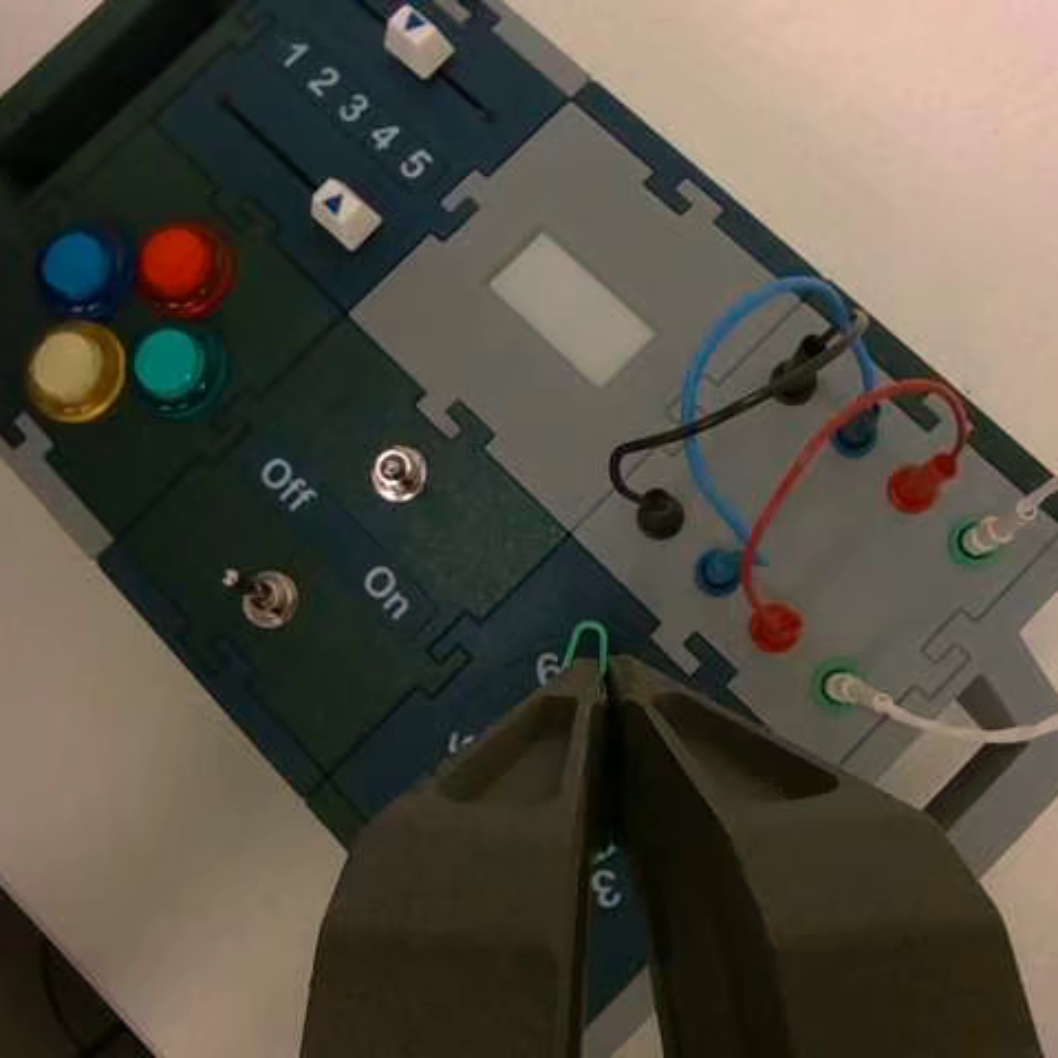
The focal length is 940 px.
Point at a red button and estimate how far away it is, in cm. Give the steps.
Position in the image: (184, 252)
Edges: (139, 272), (232, 272)
Size in pixels = 232 − 139 = 93 px
True size ≈ 2.8 cm
Distance from the camera = focal length × true size / size in pixels = 940 × 2.8 / 93 = 28.3 cm
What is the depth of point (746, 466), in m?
0.277
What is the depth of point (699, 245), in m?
0.288
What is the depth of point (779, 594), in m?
0.270
